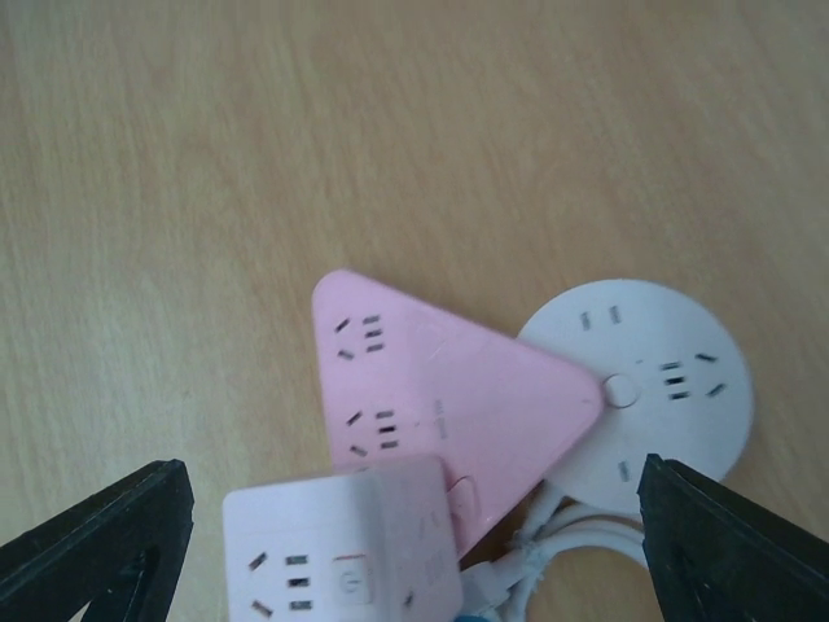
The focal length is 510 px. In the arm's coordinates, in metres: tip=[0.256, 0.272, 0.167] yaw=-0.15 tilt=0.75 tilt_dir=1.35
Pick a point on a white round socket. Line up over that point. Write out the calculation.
White round socket: at (648, 381)
Going straight down, the gripper lands at: (400, 477)
Gap right in the picture ≈ 0.108 m
Gap up in the picture ≈ 0.038 m
Picture right, in the arm's axes = (cos(yaw), sin(yaw)) = (cos(-0.15), sin(-0.15)) = (0.989, -0.149)
Picture up, in the arm's axes = (-sin(yaw), cos(yaw)) = (0.149, 0.989)
Move = gap right * picture right + gap up * picture up = 0.108 * (0.989, -0.149) + 0.038 * (0.149, 0.989) = (0.112, 0.021) m
Target = tip + move = (0.256, 0.272) + (0.112, 0.021) = (0.368, 0.293) m
Length of the move = sqrt(0.112^2 + 0.021^2) = 0.114 m
Lined up before moving (within 0.02 m)? 0.114 >= 0.02, so no
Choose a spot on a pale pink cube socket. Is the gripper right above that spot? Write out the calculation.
Pale pink cube socket: at (343, 559)
Going straight down, the gripper lands at: (400, 477)
Gap right in the picture ≈ -0.016 m
Gap up in the picture ≈ -0.022 m
Picture right, in the arm's axes = (cos(yaw), sin(yaw)) = (cos(-0.15), sin(-0.15)) = (0.989, -0.149)
Picture up, in the arm's axes = (-sin(yaw), cos(yaw)) = (0.149, 0.989)
Move = gap right * picture right + gap up * picture up = -0.016 * (0.989, -0.149) + (-0.022) * (0.149, 0.989) = (-0.019, -0.019) m
Target = tip + move = (0.256, 0.272) + (-0.019, -0.019) = (0.237, 0.253) m
Length of the move = sqrt((-0.019)^2 + (-0.019)^2) = 0.027 m
Lined up (within 0.02 m)? 0.027 >= 0.02, so no
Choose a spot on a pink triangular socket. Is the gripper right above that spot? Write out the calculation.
Pink triangular socket: at (441, 395)
Going straight down, the gripper lands at: (400, 477)
Gap right in the picture ≈ 0.019 m
Gap up in the picture ≈ 0.031 m
Picture right, in the arm's axes = (cos(yaw), sin(yaw)) = (cos(-0.15), sin(-0.15)) = (0.989, -0.149)
Picture up, in the arm's axes = (-sin(yaw), cos(yaw)) = (0.149, 0.989)
Move = gap right * picture right + gap up * picture up = 0.019 * (0.989, -0.149) + 0.031 * (0.149, 0.989) = (0.023, 0.028) m
Target = tip + move = (0.256, 0.272) + (0.023, 0.028) = (0.279, 0.300) m
Length of the move = sqrt(0.023^2 + 0.028^2) = 0.036 m
Lined up (within 0.02 m)? 0.036 >= 0.02, so no
